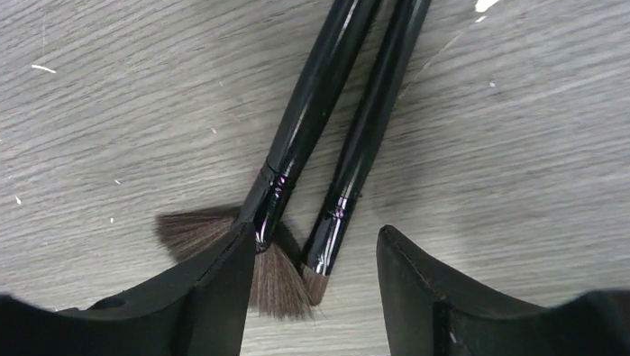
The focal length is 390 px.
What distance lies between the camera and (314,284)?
172mm

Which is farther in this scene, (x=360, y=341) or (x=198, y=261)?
(x=360, y=341)

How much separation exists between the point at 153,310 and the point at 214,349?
0.031m

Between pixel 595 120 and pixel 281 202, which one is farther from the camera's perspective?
pixel 281 202

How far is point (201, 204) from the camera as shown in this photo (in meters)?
0.168

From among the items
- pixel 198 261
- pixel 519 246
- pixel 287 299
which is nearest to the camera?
pixel 198 261

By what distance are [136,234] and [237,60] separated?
0.335 feet

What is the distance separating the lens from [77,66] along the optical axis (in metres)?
0.148

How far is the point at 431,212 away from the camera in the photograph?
0.484ft

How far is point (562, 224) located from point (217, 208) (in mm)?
135

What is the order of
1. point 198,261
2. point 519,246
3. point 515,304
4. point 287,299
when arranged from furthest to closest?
point 287,299
point 519,246
point 198,261
point 515,304

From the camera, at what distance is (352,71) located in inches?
5.05

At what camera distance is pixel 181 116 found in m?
0.149

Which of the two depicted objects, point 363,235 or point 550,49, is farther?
point 363,235

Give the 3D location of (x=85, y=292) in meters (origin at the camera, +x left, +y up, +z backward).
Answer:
(0.127, -0.063, -0.214)

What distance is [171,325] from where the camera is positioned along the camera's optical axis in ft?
0.215

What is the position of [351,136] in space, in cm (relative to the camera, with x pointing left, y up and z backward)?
(-1.3, 1.4, -13.6)

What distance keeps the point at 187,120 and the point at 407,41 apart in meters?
0.085

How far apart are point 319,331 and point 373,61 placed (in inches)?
5.22

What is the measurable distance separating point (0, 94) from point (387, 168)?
160 millimetres

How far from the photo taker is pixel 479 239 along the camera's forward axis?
14.9 cm

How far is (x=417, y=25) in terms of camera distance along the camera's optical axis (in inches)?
4.54

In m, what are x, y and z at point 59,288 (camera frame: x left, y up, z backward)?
(0.144, -0.062, -0.218)
